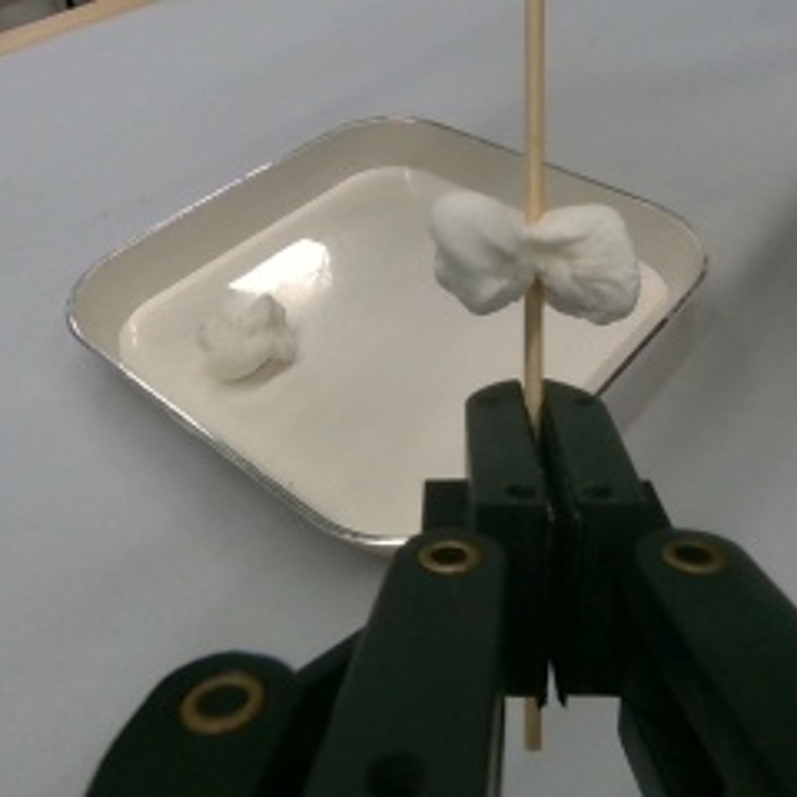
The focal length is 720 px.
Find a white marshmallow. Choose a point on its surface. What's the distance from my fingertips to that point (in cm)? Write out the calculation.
Where the fingertips would meet: pixel (517, 446), depth ~ 11.4 cm
White marshmallow: pixel (240, 337), depth ~ 20.2 cm
Forward = object depth - fingertip depth = 20.2 - 11.4 = 8.8 cm
Right of the fingertips ~ -7.0 cm
Down from the fingertips ~ -2.5 cm
Total distance = sqrt(forward**2 + right**2 + down**2) = sqrt(8.8**2 + (-7.0)**2 + (-2.5)**2) = 11.5 cm
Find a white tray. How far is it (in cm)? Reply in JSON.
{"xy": [340, 426], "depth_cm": 19.5}
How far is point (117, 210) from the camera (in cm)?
27.2
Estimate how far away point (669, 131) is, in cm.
30.3
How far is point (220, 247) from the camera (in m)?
0.246
